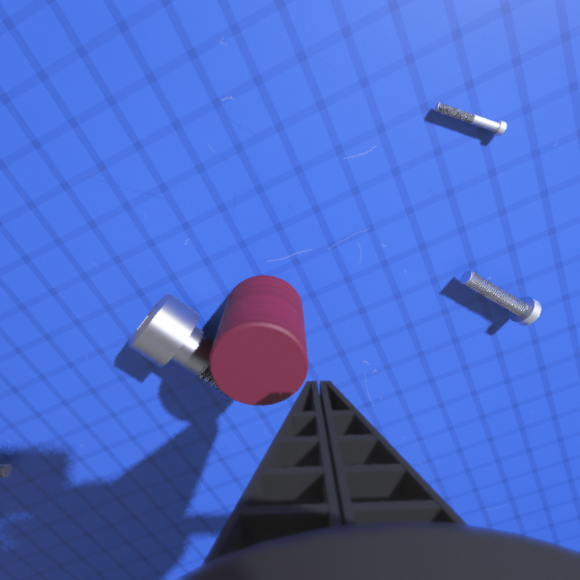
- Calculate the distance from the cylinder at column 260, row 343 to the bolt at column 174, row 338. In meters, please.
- About 0.038 meters
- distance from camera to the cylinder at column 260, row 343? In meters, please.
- About 0.118 meters
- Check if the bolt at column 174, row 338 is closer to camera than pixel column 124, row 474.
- Yes
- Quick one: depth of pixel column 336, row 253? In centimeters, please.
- About 15.0 centimeters
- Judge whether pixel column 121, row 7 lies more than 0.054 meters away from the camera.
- Yes
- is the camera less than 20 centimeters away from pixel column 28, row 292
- Yes
